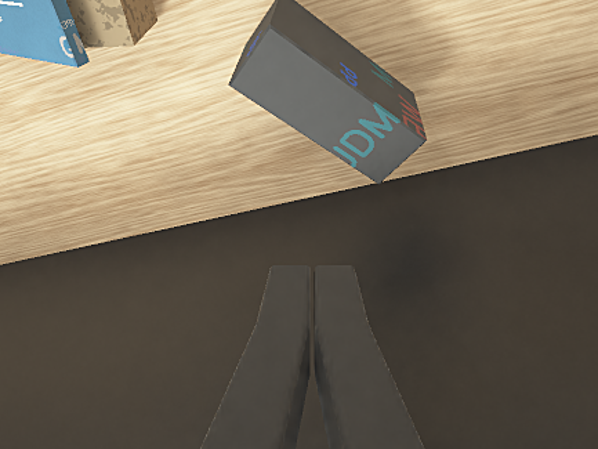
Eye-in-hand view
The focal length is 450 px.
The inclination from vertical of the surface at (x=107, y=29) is 90°.
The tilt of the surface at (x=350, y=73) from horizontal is 89°.
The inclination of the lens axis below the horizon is 47°.
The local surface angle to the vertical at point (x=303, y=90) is 90°.
